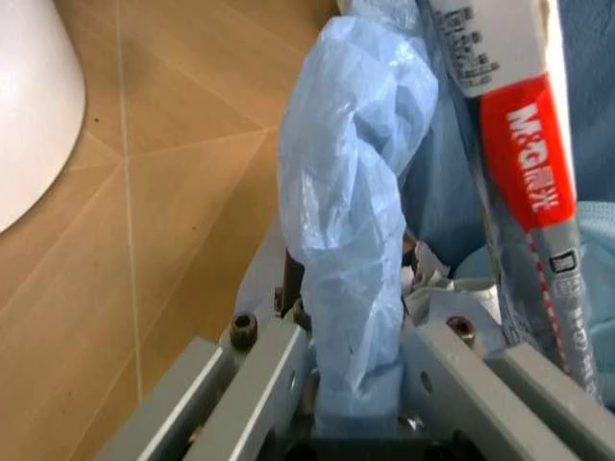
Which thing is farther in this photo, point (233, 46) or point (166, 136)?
point (233, 46)

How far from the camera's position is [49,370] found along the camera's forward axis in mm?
335

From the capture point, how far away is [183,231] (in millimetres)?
407

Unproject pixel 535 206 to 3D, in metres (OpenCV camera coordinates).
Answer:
(0.070, -0.006, 0.094)

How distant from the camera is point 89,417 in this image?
1.070 ft

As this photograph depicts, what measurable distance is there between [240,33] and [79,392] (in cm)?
46.0

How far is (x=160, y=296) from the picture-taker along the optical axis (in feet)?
1.238

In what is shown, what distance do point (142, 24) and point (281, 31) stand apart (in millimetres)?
232

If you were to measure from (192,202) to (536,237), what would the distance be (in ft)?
1.301

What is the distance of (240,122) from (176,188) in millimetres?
124

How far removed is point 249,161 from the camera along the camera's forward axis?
45.6cm

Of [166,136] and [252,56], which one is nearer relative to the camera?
[166,136]

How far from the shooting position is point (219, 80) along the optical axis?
1.638 feet

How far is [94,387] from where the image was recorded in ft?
1.101

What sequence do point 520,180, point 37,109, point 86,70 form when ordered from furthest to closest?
1. point 86,70
2. point 37,109
3. point 520,180

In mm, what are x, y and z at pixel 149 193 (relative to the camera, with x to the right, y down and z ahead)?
(-209, -38, 419)

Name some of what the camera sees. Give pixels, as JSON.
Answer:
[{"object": "red-and-white labelled wrapper", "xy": [519, 162]}]

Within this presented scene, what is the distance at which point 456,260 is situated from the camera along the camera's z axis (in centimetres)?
21.0
